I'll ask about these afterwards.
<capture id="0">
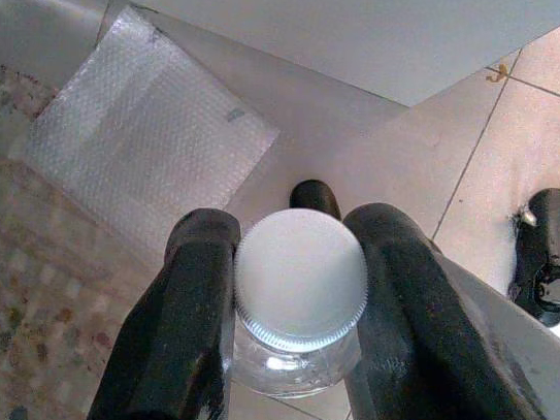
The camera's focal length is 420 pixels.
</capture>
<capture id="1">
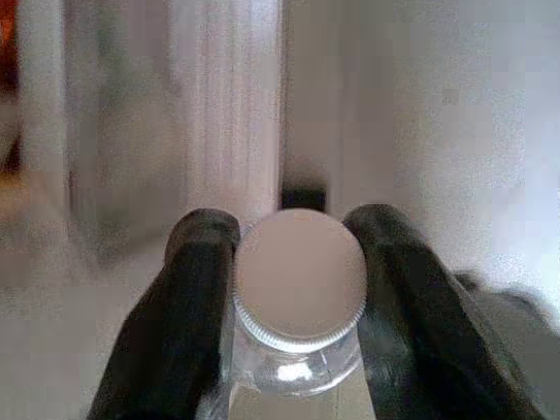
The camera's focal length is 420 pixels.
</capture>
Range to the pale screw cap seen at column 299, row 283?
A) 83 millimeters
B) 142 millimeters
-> A
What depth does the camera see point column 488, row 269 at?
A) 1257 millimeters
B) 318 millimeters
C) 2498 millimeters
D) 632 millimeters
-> D
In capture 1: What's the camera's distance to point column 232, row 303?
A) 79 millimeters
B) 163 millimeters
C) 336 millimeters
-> A
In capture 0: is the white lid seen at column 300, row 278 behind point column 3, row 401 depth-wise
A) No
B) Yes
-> A
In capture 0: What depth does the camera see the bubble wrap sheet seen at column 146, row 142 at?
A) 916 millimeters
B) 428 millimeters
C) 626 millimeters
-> C
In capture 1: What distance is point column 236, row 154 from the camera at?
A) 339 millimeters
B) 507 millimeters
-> B
